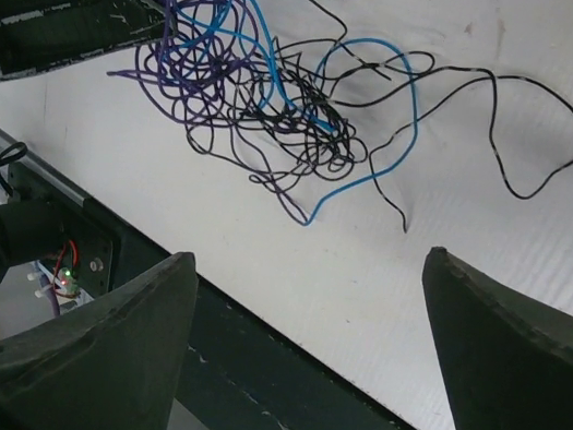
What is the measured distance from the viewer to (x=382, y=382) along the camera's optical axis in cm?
31.0

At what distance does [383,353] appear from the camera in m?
0.30

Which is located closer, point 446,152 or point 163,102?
point 446,152

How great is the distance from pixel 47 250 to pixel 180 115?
227mm

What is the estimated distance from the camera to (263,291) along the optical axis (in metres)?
0.36

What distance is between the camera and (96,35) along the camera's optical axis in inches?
8.50

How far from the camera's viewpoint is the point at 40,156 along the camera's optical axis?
1.667 ft

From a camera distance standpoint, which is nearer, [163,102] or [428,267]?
[428,267]

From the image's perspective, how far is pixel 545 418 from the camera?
0.07 meters

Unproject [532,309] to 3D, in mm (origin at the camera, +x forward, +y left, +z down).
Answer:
(91, -48, 18)

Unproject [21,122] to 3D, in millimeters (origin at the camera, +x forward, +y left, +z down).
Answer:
(518, 288, -101)

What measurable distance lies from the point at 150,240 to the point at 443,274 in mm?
350

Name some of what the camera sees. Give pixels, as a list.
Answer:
- loose black strand (527, 132)

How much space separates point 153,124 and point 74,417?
0.34 metres

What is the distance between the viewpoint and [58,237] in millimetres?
489

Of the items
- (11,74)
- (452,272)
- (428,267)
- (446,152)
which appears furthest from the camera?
(446,152)

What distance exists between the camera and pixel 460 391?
113 millimetres

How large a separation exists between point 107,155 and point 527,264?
0.36m
